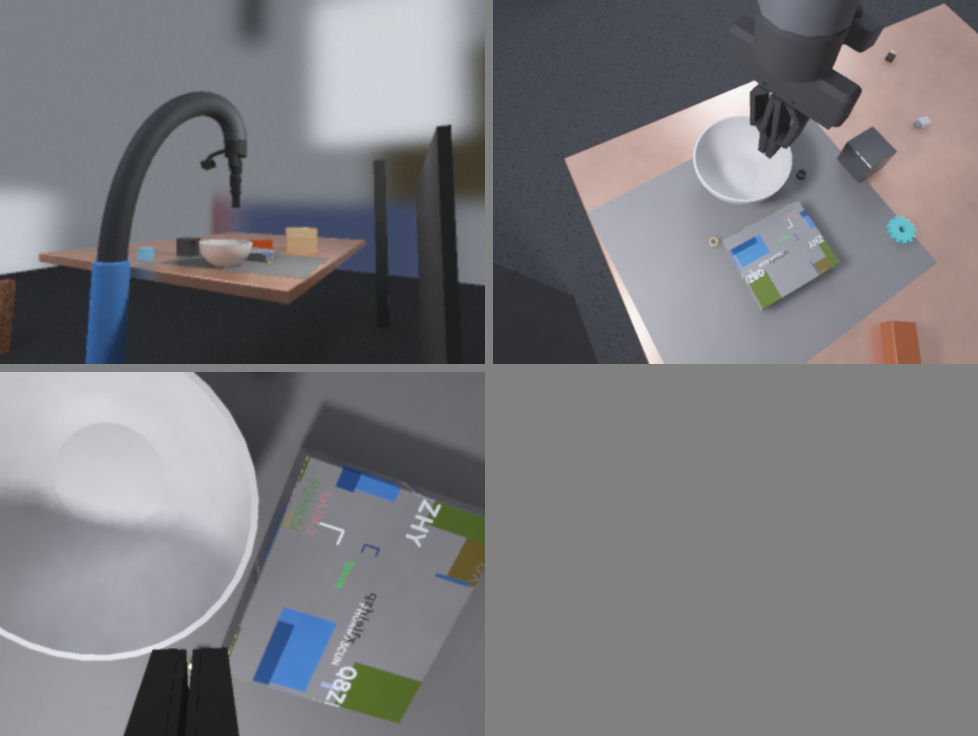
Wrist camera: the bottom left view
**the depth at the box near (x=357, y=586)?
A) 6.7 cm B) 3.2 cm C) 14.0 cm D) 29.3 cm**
D

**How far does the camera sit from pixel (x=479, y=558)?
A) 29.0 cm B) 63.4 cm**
A

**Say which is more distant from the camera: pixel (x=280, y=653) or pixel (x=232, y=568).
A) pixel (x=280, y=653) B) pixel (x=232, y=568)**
A

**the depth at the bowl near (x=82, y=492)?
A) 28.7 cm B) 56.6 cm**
A

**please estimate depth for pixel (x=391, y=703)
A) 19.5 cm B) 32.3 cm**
B

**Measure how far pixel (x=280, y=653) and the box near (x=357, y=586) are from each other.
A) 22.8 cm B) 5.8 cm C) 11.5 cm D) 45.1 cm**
B

